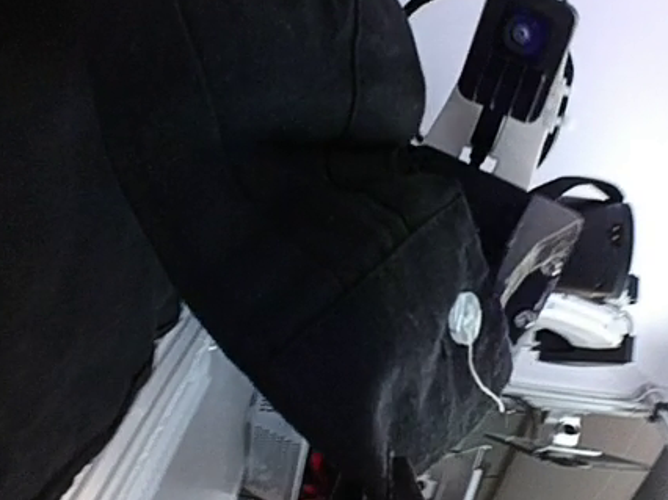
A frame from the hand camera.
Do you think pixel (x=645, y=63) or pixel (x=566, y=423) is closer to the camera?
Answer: pixel (x=645, y=63)
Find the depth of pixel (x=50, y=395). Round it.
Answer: 21 centimetres
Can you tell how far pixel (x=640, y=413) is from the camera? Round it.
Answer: 86 centimetres
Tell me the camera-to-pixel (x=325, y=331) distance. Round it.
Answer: 10 centimetres
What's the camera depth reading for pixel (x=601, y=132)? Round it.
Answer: 69 centimetres
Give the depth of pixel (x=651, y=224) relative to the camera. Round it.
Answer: 73 centimetres
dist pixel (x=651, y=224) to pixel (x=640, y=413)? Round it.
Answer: 38 centimetres
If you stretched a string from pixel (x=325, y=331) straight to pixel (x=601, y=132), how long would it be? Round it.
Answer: 73 centimetres
